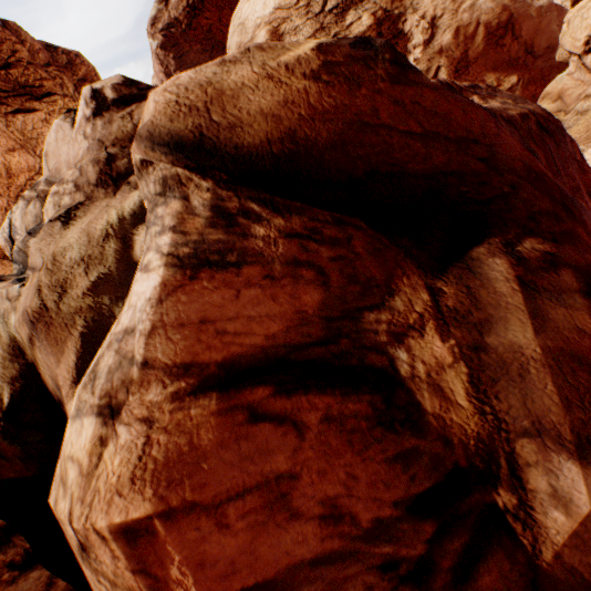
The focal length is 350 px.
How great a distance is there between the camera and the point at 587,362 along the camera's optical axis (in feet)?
13.8

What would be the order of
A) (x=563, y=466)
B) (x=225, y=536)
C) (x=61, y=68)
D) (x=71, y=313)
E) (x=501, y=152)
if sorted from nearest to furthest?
(x=225, y=536) < (x=563, y=466) < (x=501, y=152) < (x=71, y=313) < (x=61, y=68)

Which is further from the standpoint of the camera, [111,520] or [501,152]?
[501,152]

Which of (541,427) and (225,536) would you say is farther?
(541,427)

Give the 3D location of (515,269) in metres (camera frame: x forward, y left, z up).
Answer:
(4.56, -2.89, 0.35)

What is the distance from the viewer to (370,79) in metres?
4.96

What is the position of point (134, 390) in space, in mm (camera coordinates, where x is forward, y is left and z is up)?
(3623, 1593, -927)

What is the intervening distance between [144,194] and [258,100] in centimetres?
219

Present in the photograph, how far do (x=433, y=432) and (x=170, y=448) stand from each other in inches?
117

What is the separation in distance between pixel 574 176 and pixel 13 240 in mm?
16580

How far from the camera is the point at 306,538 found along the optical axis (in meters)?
3.47

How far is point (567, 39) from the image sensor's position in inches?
698

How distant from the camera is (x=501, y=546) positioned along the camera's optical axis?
4012mm

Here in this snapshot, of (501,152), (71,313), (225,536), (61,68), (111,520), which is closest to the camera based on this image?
(111,520)

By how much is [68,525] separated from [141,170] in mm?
4350

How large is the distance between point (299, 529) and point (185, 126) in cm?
509

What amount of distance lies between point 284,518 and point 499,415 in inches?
105

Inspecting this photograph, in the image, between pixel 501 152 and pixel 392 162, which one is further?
pixel 501 152

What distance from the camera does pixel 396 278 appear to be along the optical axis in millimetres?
4873

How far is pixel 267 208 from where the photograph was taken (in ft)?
15.8

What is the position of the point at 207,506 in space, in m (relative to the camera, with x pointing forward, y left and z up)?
(3.14, 0.74, -1.78)

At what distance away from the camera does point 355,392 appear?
14.4 feet

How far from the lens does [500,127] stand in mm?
5503
